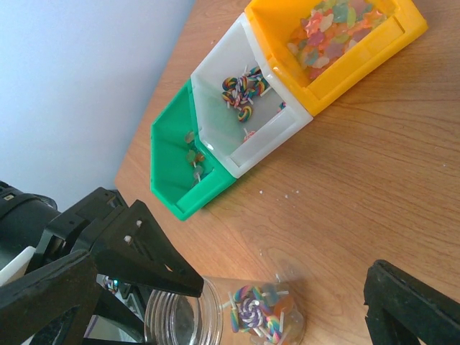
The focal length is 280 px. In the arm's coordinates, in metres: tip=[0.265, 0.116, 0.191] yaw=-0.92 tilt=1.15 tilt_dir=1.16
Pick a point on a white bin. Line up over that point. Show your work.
White bin: pixel (238, 50)
Where the gripper would land: (416, 296)
Offset right in the picture: about -0.126 m
Offset up in the picture: about 0.323 m
Picture right, in the arm's axes = (cos(yaw), sin(yaw)) = (cos(-0.92), sin(-0.92)) = (0.606, -0.796)
Picture up, in the arm's axes = (-sin(yaw), cos(yaw)) = (0.796, 0.606)
Move = offset right * picture right + offset up * picture up = -0.126 * (0.606, -0.796) + 0.323 * (0.796, 0.606) = (0.181, 0.296) m
Goal = tip + move = (0.265, 0.116) + (0.181, 0.296) = (0.446, 0.412) m
Distance to move = sqrt(0.181^2 + 0.296^2) = 0.347 m
Already lined up (within 0.02 m)? 0.347 >= 0.02, so no
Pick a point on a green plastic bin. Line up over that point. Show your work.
Green plastic bin: pixel (171, 182)
Where the gripper would land: (416, 296)
Offset right in the picture: about -0.282 m
Offset up in the picture: about 0.168 m
Picture right, in the arm's axes = (cos(yaw), sin(yaw)) = (cos(-0.92), sin(-0.92)) = (0.606, -0.796)
Picture up, in the arm's axes = (-sin(yaw), cos(yaw)) = (0.796, 0.606)
Move = offset right * picture right + offset up * picture up = -0.282 * (0.606, -0.796) + 0.168 * (0.796, 0.606) = (-0.037, 0.326) m
Goal = tip + move = (0.265, 0.116) + (-0.037, 0.326) = (0.228, 0.442) m
Distance to move = sqrt((-0.037)^2 + 0.326^2) = 0.328 m
Already lined up (within 0.02 m)? 0.328 >= 0.02, so no
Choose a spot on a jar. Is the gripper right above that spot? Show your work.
Jar: pixel (235, 312)
Where the gripper would land: (416, 296)
Offset right in the picture: about -0.135 m
Offset up in the picture: about -0.011 m
Picture right, in the arm's axes = (cos(yaw), sin(yaw)) = (cos(-0.92), sin(-0.92)) = (0.606, -0.796)
Picture up, in the arm's axes = (-sin(yaw), cos(yaw)) = (0.796, 0.606)
Move = offset right * picture right + offset up * picture up = -0.135 * (0.606, -0.796) + (-0.011) * (0.796, 0.606) = (-0.091, 0.101) m
Goal = tip + move = (0.265, 0.116) + (-0.091, 0.101) = (0.174, 0.217) m
Distance to move = sqrt((-0.091)^2 + 0.101^2) = 0.136 m
Lined up (within 0.02 m)? 0.136 >= 0.02, so no
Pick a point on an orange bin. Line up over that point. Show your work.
Orange bin: pixel (274, 18)
Where the gripper would land: (416, 296)
Offset right in the picture: about -0.065 m
Offset up in the picture: about 0.334 m
Picture right, in the arm's axes = (cos(yaw), sin(yaw)) = (cos(-0.92), sin(-0.92)) = (0.606, -0.796)
Picture up, in the arm's axes = (-sin(yaw), cos(yaw)) = (0.796, 0.606)
Move = offset right * picture right + offset up * picture up = -0.065 * (0.606, -0.796) + 0.334 * (0.796, 0.606) = (0.226, 0.254) m
Goal = tip + move = (0.265, 0.116) + (0.226, 0.254) = (0.491, 0.370) m
Distance to move = sqrt(0.226^2 + 0.254^2) = 0.340 m
Already lined up (within 0.02 m)? 0.340 >= 0.02, so no
